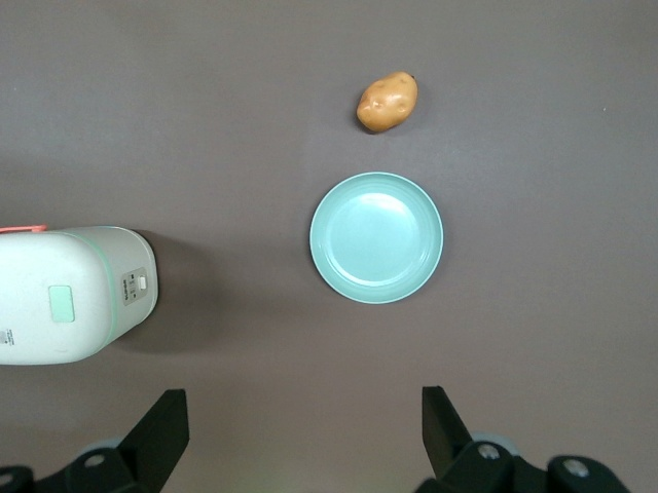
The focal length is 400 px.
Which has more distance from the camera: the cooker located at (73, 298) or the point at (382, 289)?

the point at (382, 289)

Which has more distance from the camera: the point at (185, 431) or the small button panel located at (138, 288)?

the small button panel located at (138, 288)

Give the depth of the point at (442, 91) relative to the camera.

58.4 centimeters

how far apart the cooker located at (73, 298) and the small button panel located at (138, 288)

10.2 centimeters

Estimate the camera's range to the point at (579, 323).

62.0 centimeters

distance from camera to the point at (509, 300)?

62.0 centimeters

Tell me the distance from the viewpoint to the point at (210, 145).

60.8 centimeters

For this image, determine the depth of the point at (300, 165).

60.7 centimeters

